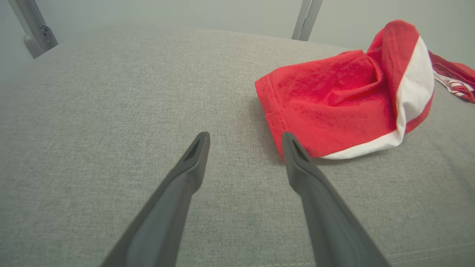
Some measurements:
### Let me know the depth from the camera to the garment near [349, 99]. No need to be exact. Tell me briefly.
Maybe 21 centimeters.

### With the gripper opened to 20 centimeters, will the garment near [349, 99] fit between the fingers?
Yep.

